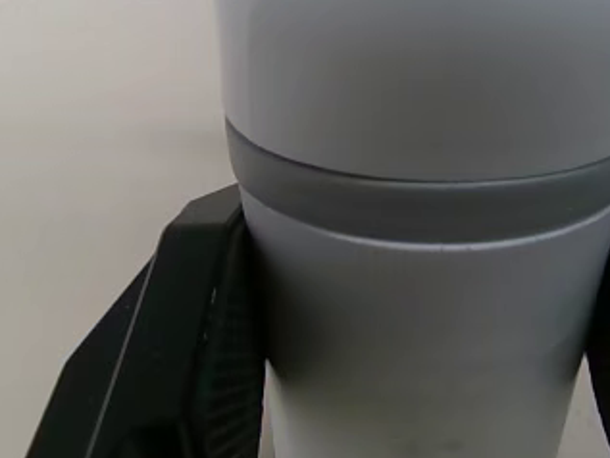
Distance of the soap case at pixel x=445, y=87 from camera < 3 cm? No.
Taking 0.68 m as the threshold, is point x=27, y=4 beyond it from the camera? No.
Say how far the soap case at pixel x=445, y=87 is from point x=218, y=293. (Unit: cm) Approx. 3 cm.
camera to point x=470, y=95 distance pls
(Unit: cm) Approx. 6 cm.
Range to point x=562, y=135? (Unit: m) Approx. 0.06 m.
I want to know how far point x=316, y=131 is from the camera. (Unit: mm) Approx. 64 mm.
